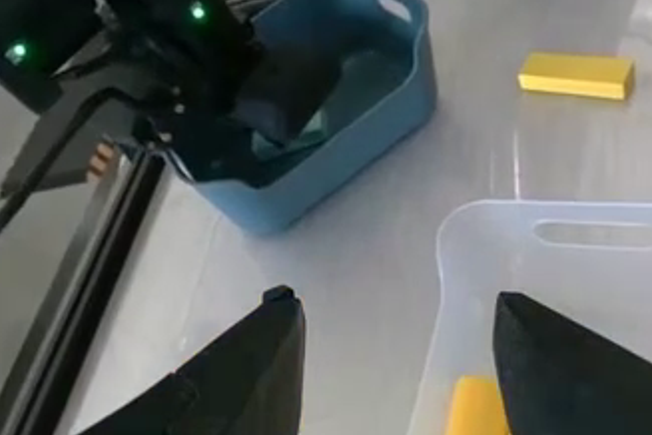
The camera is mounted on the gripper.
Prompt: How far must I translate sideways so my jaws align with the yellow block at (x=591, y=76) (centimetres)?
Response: right: 15.5

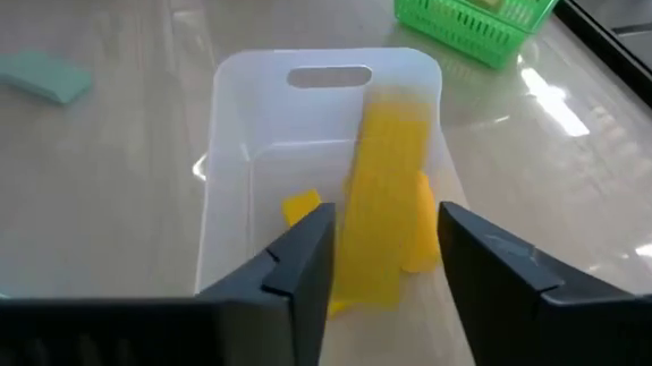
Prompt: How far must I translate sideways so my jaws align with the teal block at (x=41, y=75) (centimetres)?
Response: left: 26.2

